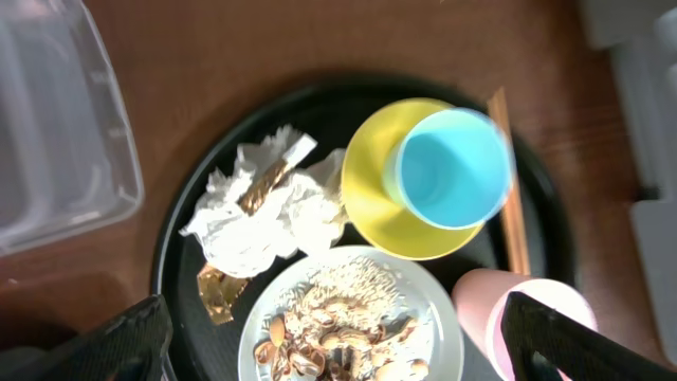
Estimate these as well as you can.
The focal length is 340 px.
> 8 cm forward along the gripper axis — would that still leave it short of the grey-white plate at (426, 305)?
yes
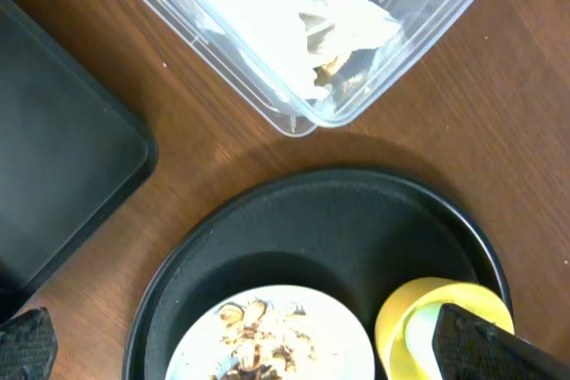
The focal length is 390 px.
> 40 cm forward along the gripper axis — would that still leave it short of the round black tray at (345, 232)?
no
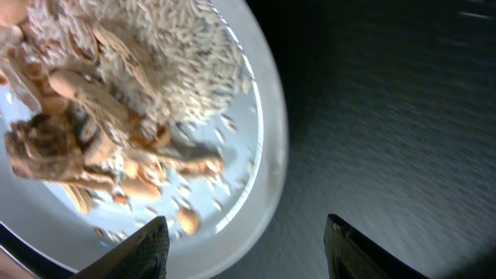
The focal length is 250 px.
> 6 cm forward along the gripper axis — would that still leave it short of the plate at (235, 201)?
no
